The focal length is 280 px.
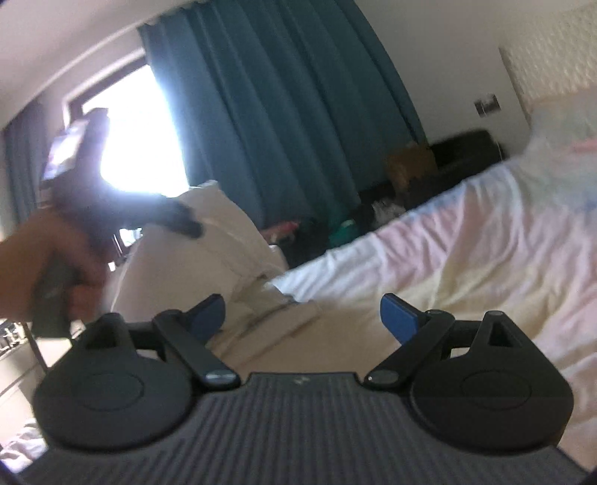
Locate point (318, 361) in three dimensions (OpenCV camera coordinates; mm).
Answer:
(18, 156, 316)

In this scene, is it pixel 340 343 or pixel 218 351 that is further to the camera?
pixel 218 351

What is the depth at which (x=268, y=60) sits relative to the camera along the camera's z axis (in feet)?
4.937

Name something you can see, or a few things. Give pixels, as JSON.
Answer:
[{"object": "garment", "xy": [224, 239]}]

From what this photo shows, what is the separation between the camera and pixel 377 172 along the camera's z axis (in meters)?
1.683

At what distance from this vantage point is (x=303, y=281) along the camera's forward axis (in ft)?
1.897

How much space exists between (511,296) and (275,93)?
165.9cm

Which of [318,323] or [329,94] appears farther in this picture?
[329,94]

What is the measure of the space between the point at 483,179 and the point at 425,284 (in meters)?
0.470

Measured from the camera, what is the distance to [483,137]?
118.5cm

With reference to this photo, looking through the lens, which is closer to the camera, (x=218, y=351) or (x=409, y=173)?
(x=218, y=351)

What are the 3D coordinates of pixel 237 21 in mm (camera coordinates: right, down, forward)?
(-458, -1467, 1447)

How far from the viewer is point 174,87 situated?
1467mm

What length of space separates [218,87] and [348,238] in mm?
1262

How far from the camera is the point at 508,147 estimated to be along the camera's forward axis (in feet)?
3.515

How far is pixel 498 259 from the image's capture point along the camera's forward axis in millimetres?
332

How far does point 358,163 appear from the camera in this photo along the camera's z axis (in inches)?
65.55

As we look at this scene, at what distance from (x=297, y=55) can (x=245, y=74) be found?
1.207ft
